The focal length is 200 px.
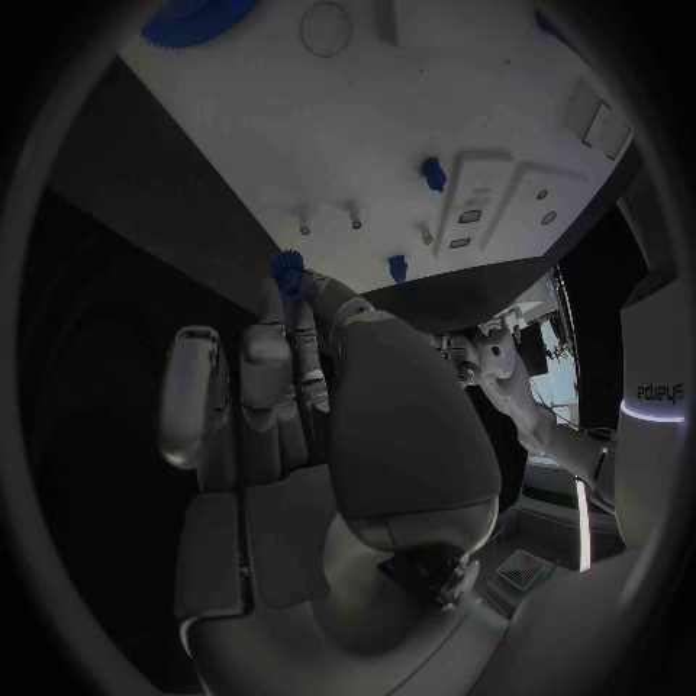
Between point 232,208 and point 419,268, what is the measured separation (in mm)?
222

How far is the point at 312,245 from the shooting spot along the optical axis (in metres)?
0.174

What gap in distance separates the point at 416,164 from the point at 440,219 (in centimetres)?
6.4

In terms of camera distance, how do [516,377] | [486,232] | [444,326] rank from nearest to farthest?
[486,232]
[516,377]
[444,326]

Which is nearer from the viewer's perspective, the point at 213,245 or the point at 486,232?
the point at 213,245

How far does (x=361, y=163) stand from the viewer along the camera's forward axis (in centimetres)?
10.8

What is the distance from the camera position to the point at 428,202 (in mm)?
142

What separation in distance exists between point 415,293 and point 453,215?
0.560 feet

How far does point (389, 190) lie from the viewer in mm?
131

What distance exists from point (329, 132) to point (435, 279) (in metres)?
0.242

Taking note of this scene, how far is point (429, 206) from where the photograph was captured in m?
0.147

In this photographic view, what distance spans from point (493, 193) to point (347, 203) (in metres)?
0.134

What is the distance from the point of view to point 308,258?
0.189 meters

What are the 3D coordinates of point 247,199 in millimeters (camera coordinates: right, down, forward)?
(-70, -85, 114)

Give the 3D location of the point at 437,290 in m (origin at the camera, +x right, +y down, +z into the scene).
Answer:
(0.163, -0.080, 0.315)

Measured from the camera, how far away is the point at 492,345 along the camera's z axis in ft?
0.995

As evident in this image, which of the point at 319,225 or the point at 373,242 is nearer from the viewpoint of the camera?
the point at 319,225

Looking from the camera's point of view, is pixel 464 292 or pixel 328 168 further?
pixel 464 292

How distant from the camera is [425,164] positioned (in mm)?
109

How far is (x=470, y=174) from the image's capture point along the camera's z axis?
108 mm

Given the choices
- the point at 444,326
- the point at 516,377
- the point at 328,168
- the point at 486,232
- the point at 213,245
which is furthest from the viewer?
the point at 444,326

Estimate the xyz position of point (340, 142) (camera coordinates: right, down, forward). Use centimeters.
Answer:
(-0.3, -10.0, 9.4)

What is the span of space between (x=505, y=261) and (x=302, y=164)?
30.6 centimetres
